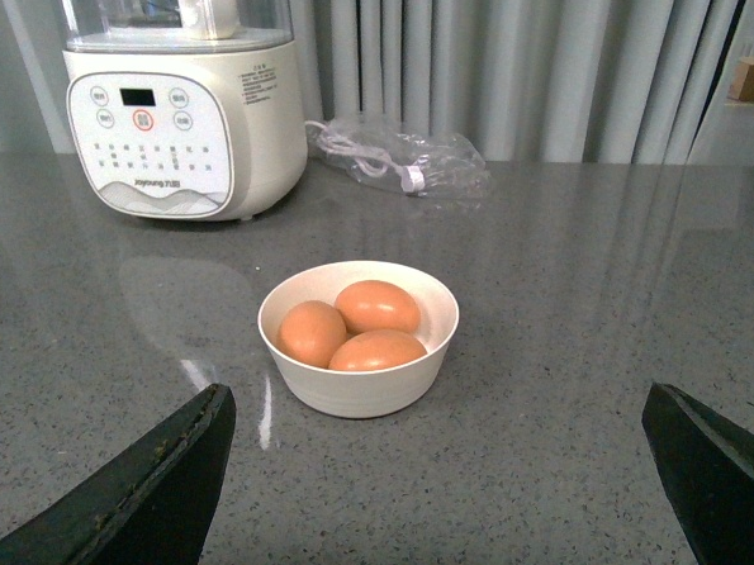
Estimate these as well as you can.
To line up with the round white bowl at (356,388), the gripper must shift left.
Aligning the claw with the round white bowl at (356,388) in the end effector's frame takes 25 mm left and 107 mm down.
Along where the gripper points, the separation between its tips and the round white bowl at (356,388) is 123 mm.
